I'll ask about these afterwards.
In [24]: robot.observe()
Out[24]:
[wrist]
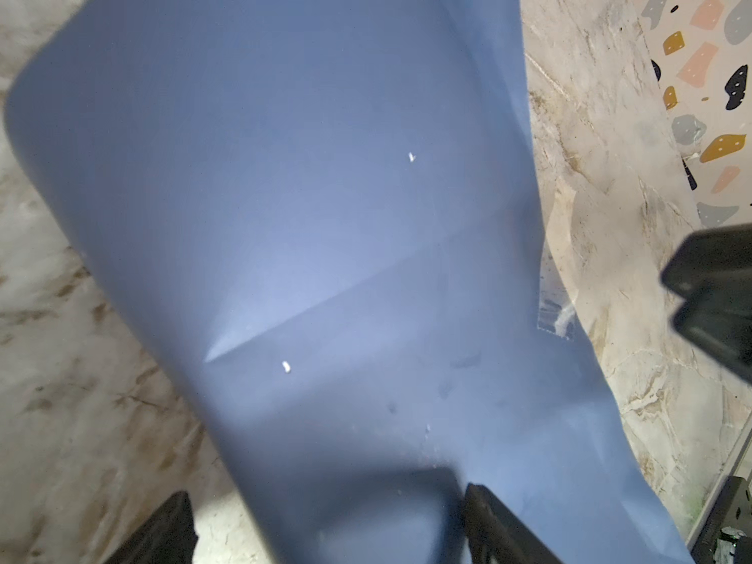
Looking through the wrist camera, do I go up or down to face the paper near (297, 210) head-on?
Go up.
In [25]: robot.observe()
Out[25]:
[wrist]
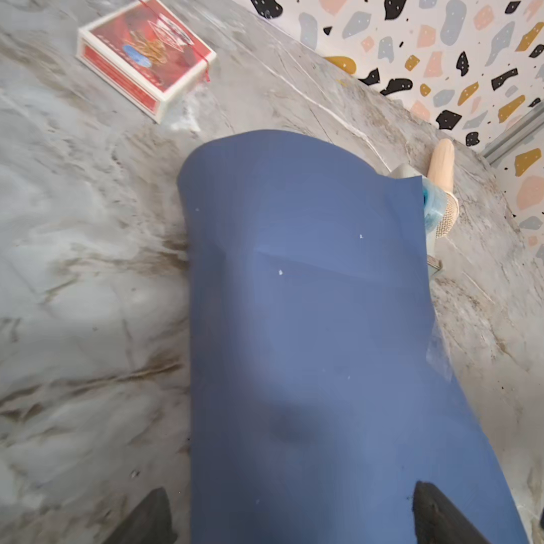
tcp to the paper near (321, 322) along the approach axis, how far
Approx. 70 mm.
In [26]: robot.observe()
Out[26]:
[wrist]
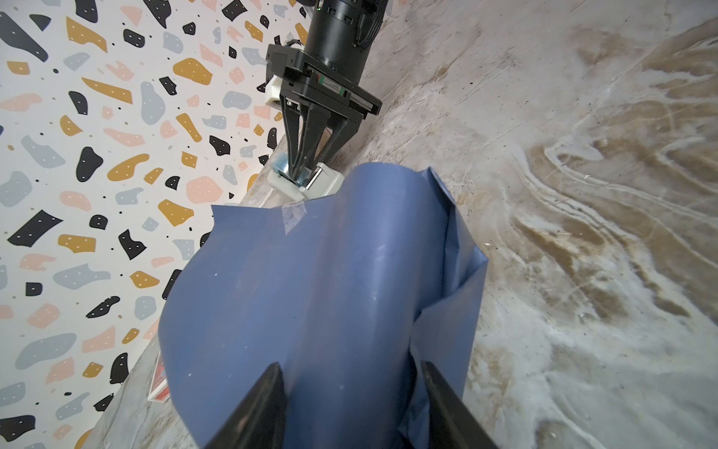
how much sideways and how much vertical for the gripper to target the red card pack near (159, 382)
Jog 219 mm left and 178 mm down.
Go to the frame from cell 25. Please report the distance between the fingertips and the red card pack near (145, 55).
That's about 277 mm.
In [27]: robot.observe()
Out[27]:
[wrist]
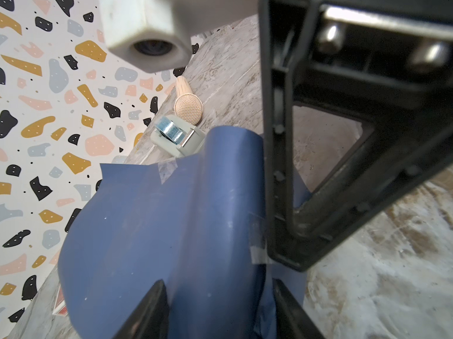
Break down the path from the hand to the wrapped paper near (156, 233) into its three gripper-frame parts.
Move the gripper 41 mm left, 1 mm up and 41 mm forward.
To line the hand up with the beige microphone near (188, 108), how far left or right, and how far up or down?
Move 50 mm left and 43 mm up to align with the beige microphone near (188, 108).
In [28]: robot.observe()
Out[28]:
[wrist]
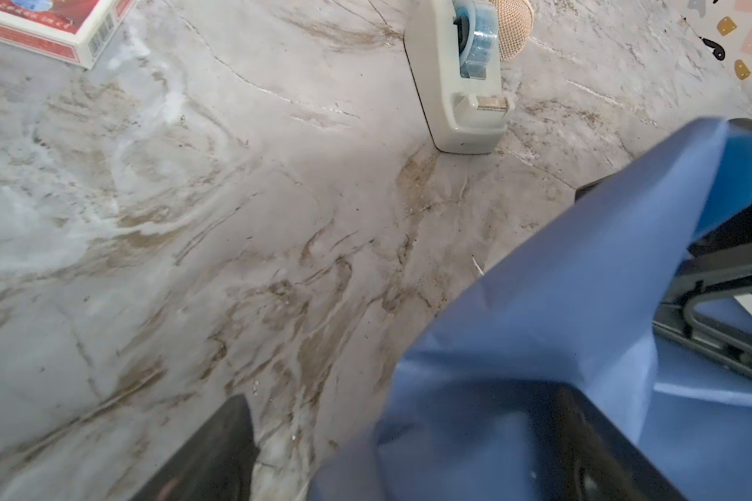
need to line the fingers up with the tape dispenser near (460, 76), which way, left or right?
Right, that's it.
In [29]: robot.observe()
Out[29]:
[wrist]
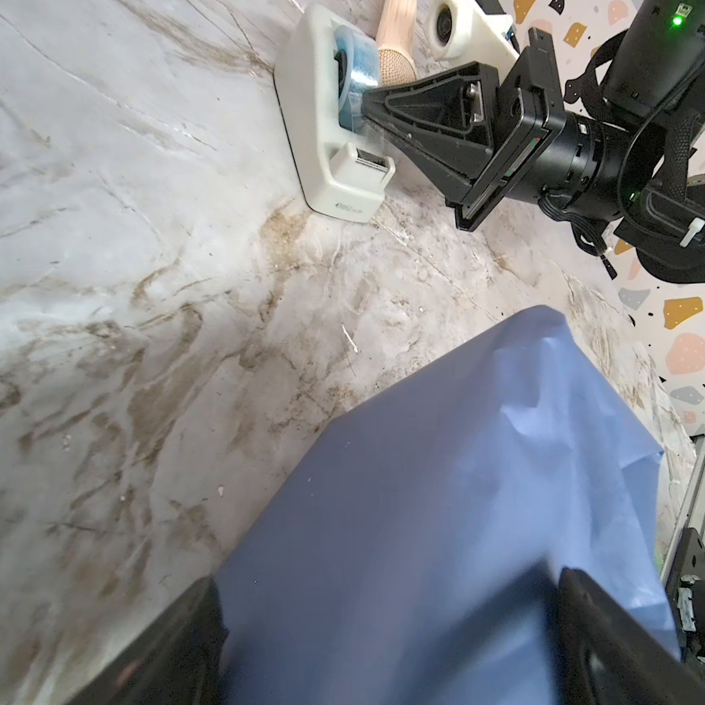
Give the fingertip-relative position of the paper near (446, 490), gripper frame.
Shift 13 mm right, 27 mm up and 6 mm forward.
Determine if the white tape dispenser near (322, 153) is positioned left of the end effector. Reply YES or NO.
YES
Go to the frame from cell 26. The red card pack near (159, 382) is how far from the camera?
I'd estimate 286 mm.
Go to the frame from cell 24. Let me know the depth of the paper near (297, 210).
It's roughly 75 mm from the lens.
